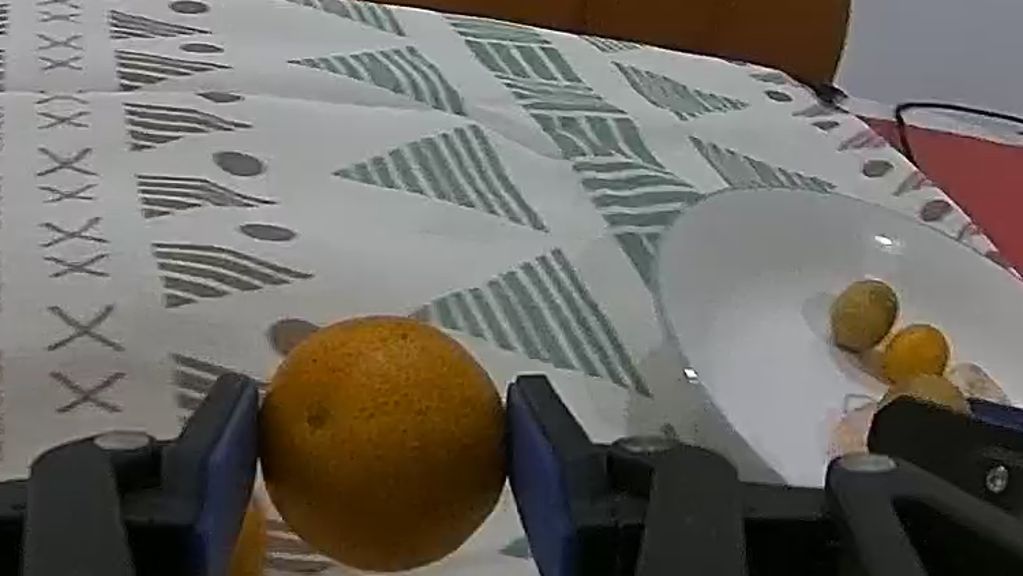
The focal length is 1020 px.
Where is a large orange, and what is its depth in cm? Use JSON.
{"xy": [382, 444], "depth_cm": 13.1}
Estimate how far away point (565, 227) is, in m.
0.38
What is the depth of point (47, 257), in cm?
28.7
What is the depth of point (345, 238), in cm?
33.8
